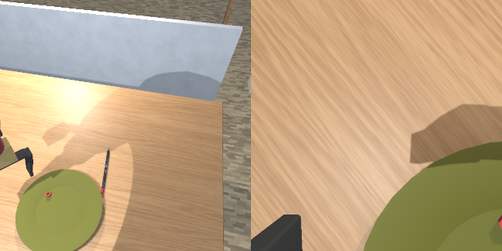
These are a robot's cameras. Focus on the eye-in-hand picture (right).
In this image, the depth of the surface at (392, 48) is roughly 23.8 centimetres.
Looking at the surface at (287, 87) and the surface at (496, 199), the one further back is the surface at (287, 87).
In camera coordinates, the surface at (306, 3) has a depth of 25.6 centimetres.
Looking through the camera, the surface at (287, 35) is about 26.0 centimetres away.
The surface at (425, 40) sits 23.1 centimetres from the camera.
